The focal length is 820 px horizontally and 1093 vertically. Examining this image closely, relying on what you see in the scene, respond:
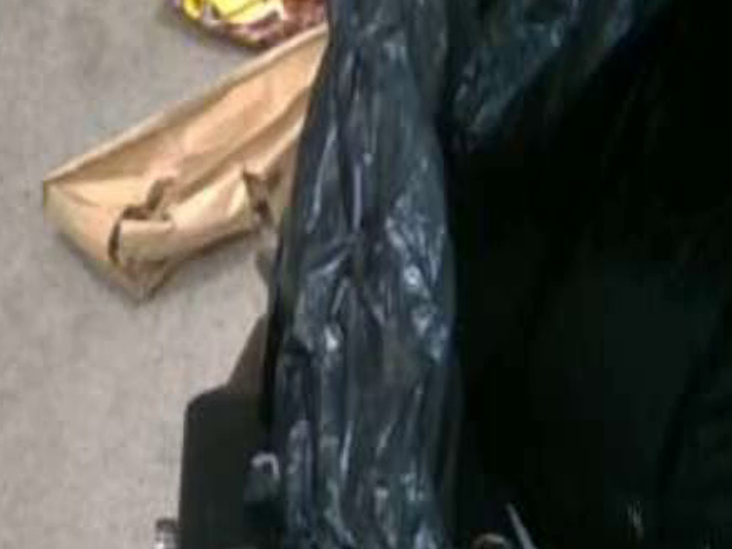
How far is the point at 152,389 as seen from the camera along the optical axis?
431mm

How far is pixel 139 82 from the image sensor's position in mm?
545

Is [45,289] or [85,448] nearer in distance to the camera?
[85,448]

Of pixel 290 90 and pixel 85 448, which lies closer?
pixel 85 448

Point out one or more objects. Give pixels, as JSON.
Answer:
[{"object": "black liner", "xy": [379, 282]}]

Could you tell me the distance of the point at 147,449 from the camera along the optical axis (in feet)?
1.355

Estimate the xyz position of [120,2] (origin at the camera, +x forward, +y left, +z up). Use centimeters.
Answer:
(58.6, 17.8, 14.9)

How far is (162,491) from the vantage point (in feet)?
1.322

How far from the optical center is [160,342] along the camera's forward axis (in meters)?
0.446

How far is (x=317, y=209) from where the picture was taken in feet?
0.399

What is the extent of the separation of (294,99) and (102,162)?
0.111m

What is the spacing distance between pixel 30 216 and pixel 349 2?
414 millimetres

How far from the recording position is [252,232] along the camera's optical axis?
1.555 ft

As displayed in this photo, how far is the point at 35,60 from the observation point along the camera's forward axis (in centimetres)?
55.7

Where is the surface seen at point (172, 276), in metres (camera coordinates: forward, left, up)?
(0.468, 0.113, 0.000)

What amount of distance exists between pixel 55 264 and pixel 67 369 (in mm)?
60

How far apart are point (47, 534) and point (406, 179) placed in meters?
0.340
